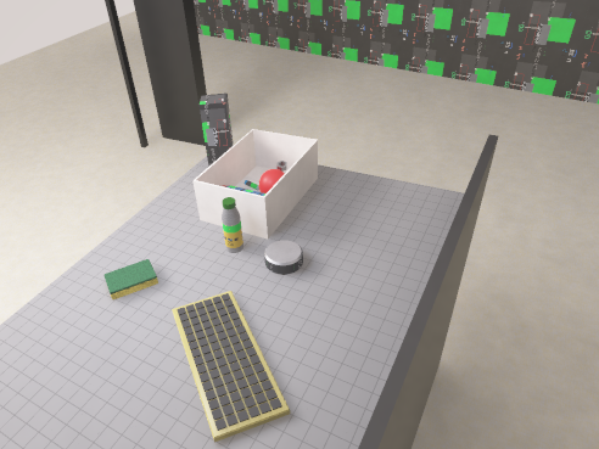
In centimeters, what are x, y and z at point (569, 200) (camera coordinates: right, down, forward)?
(126.8, -11.5, 246.7)

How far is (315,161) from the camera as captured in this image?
130.6 cm

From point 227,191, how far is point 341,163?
1.785m

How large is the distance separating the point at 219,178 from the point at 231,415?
26.08 inches

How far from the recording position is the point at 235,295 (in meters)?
0.986

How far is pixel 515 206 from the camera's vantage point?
2437 mm

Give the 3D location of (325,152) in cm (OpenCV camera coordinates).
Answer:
(15.0, -43.8, 293.2)

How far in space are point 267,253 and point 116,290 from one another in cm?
33.7

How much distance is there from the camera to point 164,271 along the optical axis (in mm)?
1046

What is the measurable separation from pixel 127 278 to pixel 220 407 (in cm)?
38.9

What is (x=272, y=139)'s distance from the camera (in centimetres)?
133.5

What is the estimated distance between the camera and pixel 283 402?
30.34 inches

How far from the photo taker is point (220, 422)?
2.412ft

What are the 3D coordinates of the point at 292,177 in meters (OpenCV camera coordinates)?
(-0.019, -0.118, 1.184)

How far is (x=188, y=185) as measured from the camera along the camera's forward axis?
134.3 cm

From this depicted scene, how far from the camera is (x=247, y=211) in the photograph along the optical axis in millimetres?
1111

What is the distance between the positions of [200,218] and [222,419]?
22.89 inches
